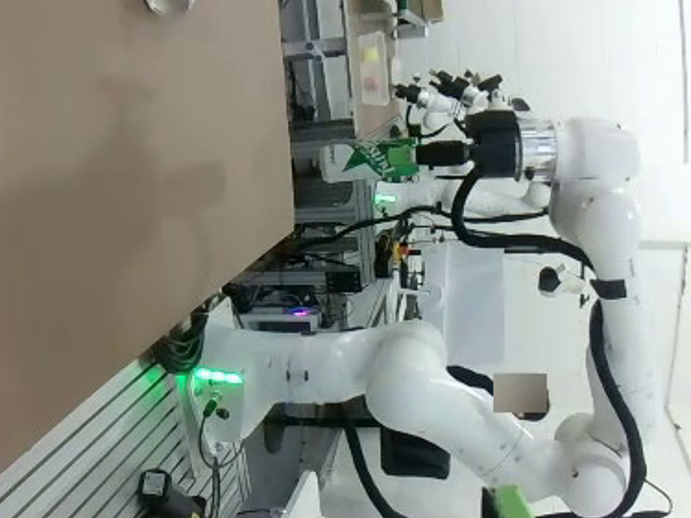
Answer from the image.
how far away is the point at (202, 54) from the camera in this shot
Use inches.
The depth is 30.8 inches.
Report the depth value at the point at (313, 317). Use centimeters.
About 315.1 centimeters from the camera.
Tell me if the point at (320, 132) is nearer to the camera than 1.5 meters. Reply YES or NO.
NO
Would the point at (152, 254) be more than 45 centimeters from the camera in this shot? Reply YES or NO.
YES
